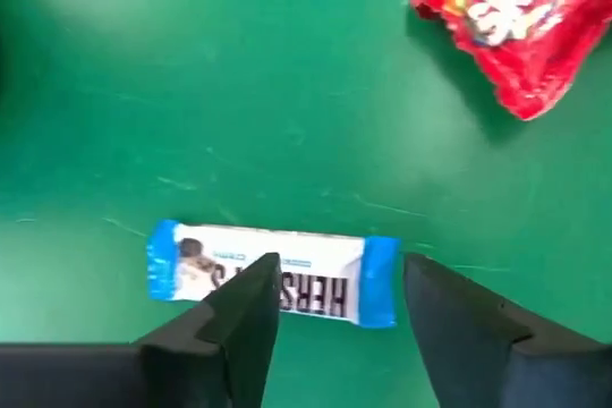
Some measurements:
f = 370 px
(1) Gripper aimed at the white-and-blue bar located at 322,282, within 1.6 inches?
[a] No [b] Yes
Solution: b
